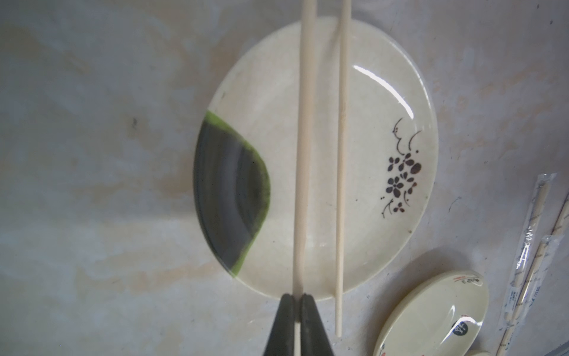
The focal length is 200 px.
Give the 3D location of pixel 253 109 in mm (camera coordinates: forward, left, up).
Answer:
(98, 18, 36)

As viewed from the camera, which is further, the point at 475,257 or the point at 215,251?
the point at 475,257

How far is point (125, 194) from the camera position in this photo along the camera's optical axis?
9.9 centimetres

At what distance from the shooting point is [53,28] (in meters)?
0.08

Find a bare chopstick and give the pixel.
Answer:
(305, 123)

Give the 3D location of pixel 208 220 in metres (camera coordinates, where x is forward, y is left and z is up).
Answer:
(0.099, 0.042, -0.015)

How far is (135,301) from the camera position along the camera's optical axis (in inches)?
4.50

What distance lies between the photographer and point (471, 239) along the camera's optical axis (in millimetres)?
205

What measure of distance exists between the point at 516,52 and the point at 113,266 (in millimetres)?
305

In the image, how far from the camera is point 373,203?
146 millimetres

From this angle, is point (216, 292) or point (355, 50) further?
point (216, 292)

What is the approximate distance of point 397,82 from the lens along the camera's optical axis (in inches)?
4.66

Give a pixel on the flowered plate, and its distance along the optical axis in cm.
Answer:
(384, 92), 12.1 cm

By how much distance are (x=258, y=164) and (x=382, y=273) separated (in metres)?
0.14

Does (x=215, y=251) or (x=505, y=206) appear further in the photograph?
(x=505, y=206)

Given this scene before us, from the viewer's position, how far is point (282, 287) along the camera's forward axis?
132 millimetres

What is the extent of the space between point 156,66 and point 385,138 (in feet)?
0.43

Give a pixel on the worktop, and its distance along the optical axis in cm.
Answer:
(92,155), 9.0 cm

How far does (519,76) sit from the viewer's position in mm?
161

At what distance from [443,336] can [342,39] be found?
30.7 cm
